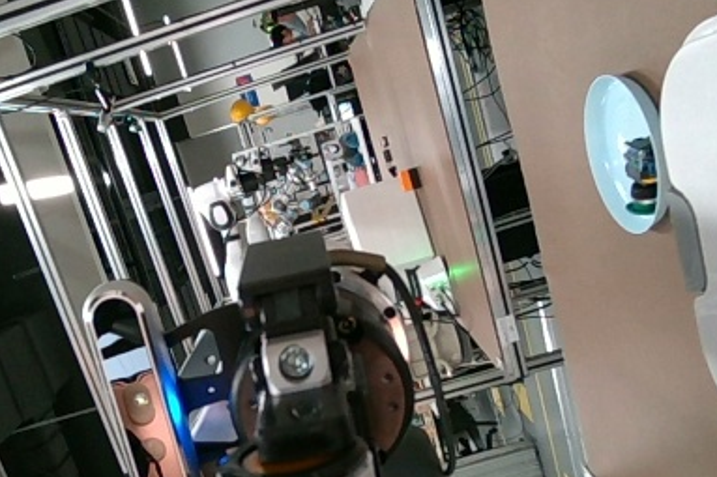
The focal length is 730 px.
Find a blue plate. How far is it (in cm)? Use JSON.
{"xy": [622, 111], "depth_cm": 79.0}
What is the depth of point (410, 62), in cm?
223.1
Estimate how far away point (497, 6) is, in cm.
118.9
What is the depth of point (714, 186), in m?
0.38
